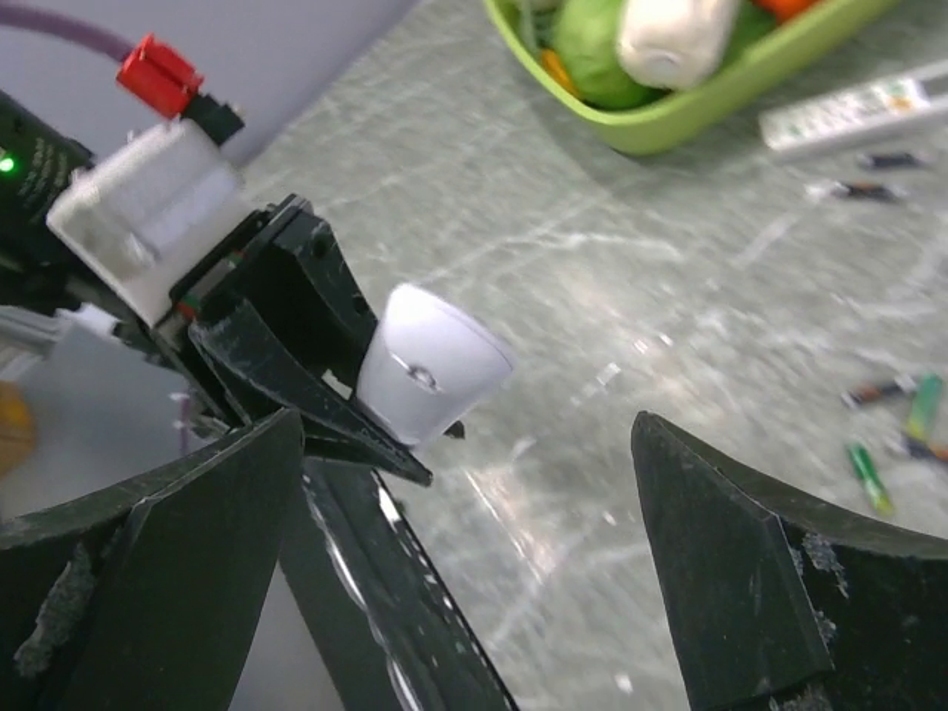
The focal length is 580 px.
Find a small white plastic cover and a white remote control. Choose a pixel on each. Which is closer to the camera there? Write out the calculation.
Small white plastic cover: pixel (159, 203), depth ≈ 17.8 cm
White remote control: pixel (877, 110), depth ≈ 42.5 cm
Depths: 17.8 < 42.5
Answer: small white plastic cover
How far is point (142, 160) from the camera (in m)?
0.17
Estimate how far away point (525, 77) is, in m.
0.59
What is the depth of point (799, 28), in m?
0.40
